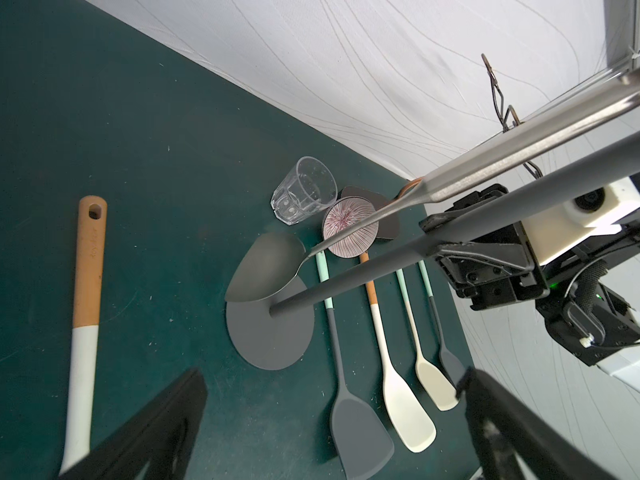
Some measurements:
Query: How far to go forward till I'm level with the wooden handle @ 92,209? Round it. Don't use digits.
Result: Twenty centimetres
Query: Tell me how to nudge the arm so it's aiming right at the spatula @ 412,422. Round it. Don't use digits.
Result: Thirteen centimetres right, thirty-eight centimetres down
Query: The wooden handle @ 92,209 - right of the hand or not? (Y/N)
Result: N
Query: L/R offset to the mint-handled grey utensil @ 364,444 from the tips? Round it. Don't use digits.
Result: Four centimetres right
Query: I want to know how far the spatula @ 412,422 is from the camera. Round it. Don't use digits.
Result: Forty-four centimetres
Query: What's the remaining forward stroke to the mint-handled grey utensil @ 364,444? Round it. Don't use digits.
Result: Fifteen centimetres
